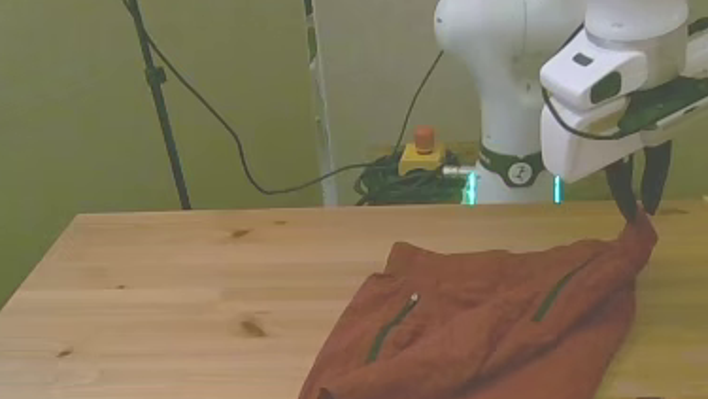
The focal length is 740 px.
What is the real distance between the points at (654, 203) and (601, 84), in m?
0.194
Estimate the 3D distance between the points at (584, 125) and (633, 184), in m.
0.114
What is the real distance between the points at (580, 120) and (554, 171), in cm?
6.0
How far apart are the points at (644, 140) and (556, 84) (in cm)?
11.9
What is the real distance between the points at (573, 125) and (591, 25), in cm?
8.5
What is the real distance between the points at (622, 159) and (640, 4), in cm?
16.3
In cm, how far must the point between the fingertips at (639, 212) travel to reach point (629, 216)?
1.8
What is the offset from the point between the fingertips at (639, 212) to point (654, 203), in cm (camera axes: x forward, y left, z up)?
-1.4, -1.1, 0.9
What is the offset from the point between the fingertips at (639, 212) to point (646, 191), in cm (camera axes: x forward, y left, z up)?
-1.8, -0.2, 2.0
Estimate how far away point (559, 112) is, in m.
0.661
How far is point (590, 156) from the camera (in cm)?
68.7
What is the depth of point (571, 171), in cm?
68.6
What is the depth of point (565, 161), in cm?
67.3
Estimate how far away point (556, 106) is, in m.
0.667
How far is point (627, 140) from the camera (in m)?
0.698
